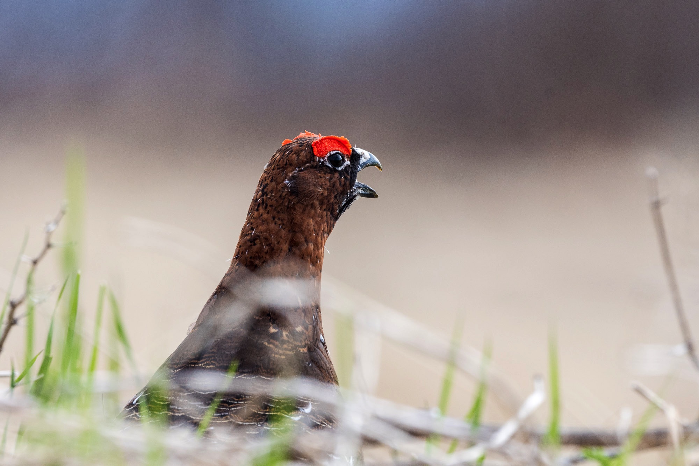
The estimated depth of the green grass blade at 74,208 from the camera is 41 cm.
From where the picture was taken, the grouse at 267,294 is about 48 cm away.
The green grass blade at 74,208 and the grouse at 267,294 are 12 cm apart.
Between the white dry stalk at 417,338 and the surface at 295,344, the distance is 13 cm.
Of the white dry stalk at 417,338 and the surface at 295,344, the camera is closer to the white dry stalk at 417,338.
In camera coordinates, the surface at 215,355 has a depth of 45 cm.
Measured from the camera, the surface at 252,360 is 45 cm away.
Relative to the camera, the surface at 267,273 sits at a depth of 50 cm.
